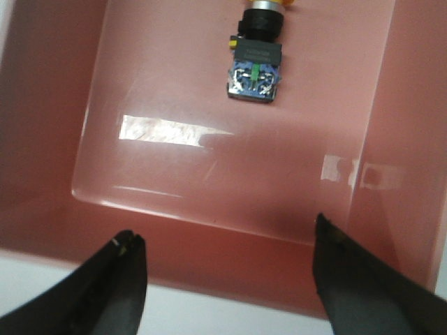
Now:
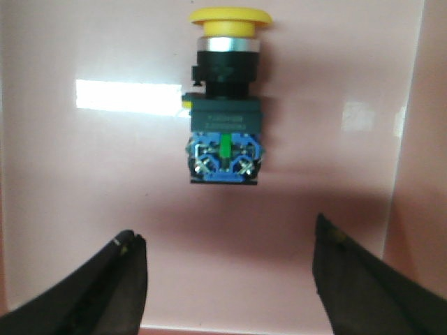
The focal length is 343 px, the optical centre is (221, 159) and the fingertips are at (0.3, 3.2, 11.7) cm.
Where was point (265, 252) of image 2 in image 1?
[270, 173]
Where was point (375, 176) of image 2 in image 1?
[354, 120]
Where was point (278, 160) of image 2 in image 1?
[287, 100]
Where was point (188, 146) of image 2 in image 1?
[230, 70]
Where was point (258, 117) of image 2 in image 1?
[279, 55]
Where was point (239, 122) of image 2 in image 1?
[267, 56]
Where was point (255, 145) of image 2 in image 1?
[274, 74]
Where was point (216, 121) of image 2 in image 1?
[251, 53]
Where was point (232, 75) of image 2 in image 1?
[266, 25]
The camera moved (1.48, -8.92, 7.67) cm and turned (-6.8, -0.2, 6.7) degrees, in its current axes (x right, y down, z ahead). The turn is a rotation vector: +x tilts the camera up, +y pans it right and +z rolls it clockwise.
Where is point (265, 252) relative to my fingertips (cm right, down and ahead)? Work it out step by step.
In image 1: (270, 173)
Lens distortion: small
With the camera's turn undone = (270, 173) rotated by (6.8, 0.2, -6.7) degrees = (270, 126)
Shift in y = 126 - 252 = -126 px
Pixels from centre = 126 - 159 = -33 px
Depth = (focal length × move down - pixels from centre × move ahead) / shift = (343 × (-8.92) - (-33) × 7.67) / (-126) = (-3059.56 - (-253.11)) / (-126) = -2806.45 / (-126) = 22.3 cm
Right of the camera = (x - centre x) × depth / focal length = (265 - 221) × 22.3 / 343 = 2.9 cm
Down from the camera = (y - centre y) × depth / focal length = (252 - 159) × 22.3 / 343 = 6.0 cm
From the fingertips = (right, down, depth) - fingertips = (2.9, 6.0, 22.3) - (0.3, 3.2, 11.7) = (2.6, 2.8, 10.6) cm
Is that point where the fingertips would close? no
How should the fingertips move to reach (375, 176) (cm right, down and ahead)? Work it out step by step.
In image 1: (354, 120)
Lens distortion: small
With the camera's turn undone = (354, 120) rotated by (6.8, 0.2, -6.7) degrees = (351, 62)
Shift in y = 62 - 176 = -114 px
Pixels from centre = 62 - 159 = -97 px
Depth = (focal length × move down - pixels from centre × move ahead) / shift = (343 × (-8.92) - (-97) × 7.67) / (-114) = (-3059.56 - (-743.99)) / (-114) = -2315.57 / (-114) = 20.3 cm
Right of the camera = (x - centre x) × depth / focal length = (375 - 221) × 20.3 / 343 = 9.1 cm
Down from the camera = (y - centre y) × depth / focal length = (176 - 159) × 20.3 / 343 = 1.0 cm
From the fingertips = (right, down, depth) - fingertips = (9.1, 1.0, 20.3) - (0.3, 3.2, 11.7) = (8.8, -2.2, 8.6) cm
Is that point where the fingertips would close? no
